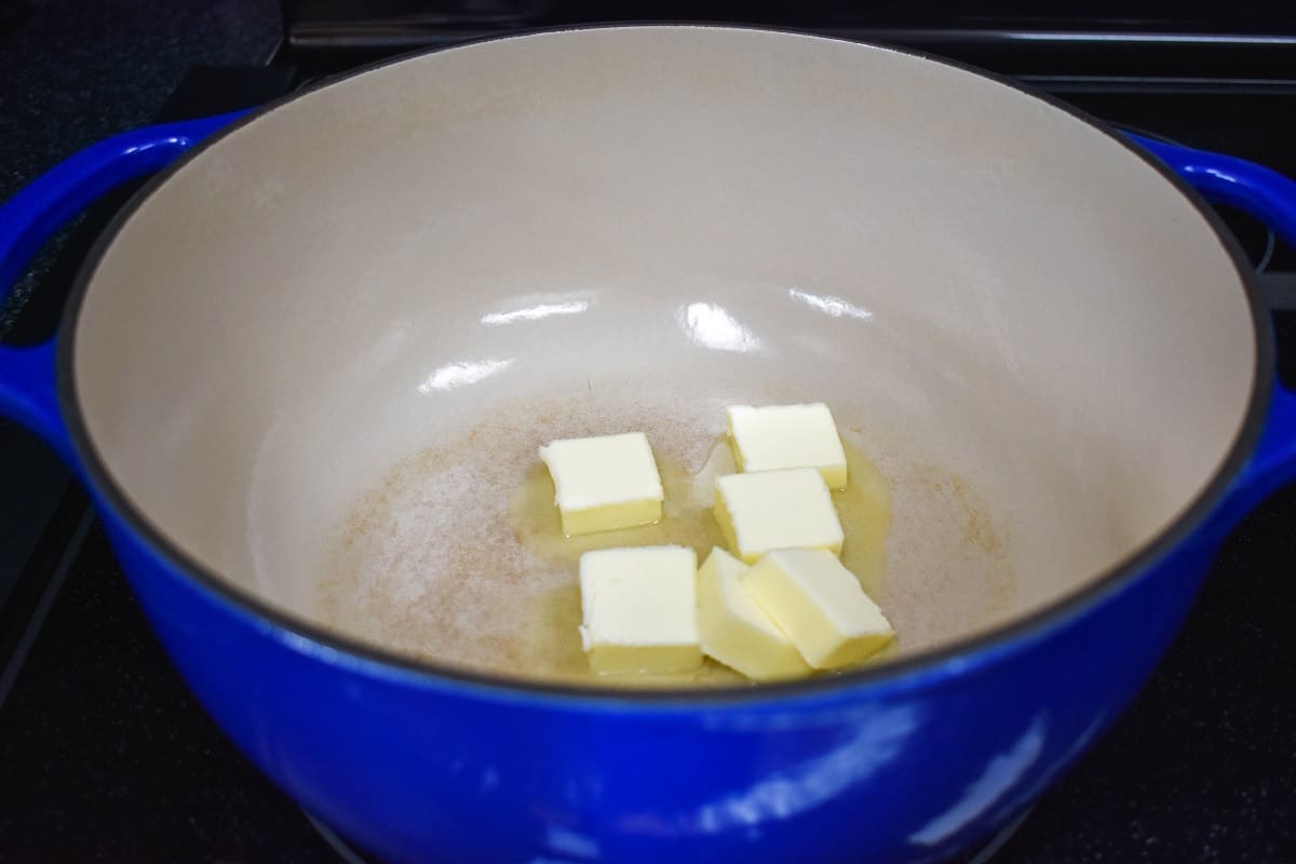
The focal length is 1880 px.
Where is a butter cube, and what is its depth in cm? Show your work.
Location: (818, 606)
Edge pixels: (757, 561), (877, 650)
Size in the image = sqrt((877 - 757)^2 + (650 - 561)^2) = 149 px
Physical size ≈ 3.7 cm
Distance from the camera = focal length * physical size / size in the image = 1880 * 3.7 / 149 = 46.7 cm
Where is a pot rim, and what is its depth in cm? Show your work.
Location: (765, 692)
Edge pixels: (84, 466), (1245, 456)
Size in the image = sqrt((1245 - 84)^2 + (466 - 456)^2) = 1161 px
Physical size ≈ 22.0 cm
Distance from the camera = focal length * physical size / size in the image = 1880 * 22.0 / 1161 = 35.6 cm
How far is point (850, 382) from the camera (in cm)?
56.5
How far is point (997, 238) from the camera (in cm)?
53.9
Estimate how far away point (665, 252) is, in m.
0.580
